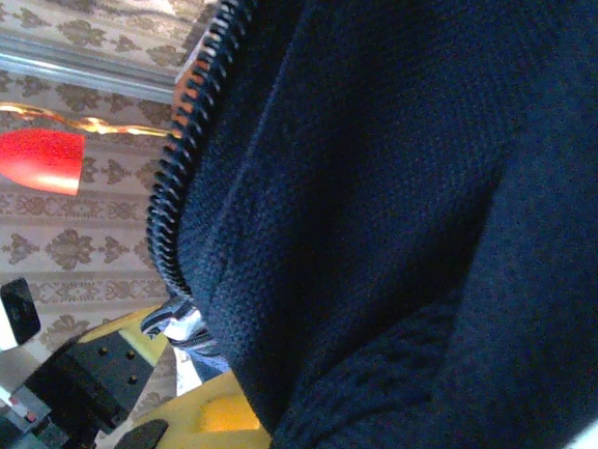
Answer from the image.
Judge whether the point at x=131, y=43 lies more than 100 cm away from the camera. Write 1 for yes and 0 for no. 0
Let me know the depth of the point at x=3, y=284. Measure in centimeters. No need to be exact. 27 cm
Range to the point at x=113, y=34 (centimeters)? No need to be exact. 67 cm
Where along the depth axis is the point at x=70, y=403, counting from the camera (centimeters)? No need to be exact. 26 cm
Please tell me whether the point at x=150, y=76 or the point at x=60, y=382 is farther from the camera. the point at x=150, y=76
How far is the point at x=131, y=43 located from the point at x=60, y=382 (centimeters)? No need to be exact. 61 cm
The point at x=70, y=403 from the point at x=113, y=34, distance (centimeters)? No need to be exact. 61 cm
